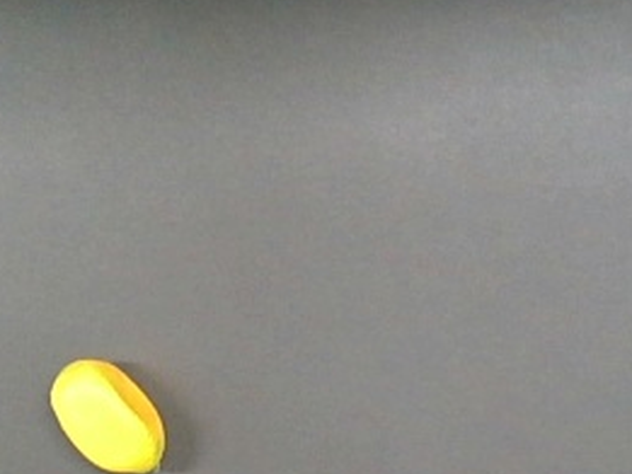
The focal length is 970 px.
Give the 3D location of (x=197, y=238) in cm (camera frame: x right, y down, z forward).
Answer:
(-7.4, 0.1, 60.4)

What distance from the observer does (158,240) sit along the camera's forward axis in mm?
605

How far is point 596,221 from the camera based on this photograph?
59.1cm

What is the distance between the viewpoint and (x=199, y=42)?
1.965 feet

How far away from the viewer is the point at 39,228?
0.608 metres

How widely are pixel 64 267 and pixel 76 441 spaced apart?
109 mm

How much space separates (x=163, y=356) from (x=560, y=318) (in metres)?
0.251

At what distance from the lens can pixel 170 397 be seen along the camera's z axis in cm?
60.9

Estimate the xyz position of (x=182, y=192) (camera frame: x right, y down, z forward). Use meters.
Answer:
(-0.082, -0.027, 0.603)

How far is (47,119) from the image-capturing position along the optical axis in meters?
0.605

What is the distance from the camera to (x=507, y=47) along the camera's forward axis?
1.937ft

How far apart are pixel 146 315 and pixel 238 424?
90 millimetres

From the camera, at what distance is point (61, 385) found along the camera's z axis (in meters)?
0.584

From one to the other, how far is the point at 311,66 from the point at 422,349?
0.612 ft

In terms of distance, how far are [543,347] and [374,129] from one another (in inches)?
6.75

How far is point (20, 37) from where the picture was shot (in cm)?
60.4

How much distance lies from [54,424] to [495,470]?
0.933 ft

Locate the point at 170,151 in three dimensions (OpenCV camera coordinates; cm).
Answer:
(-8.9, -5.2, 60.2)
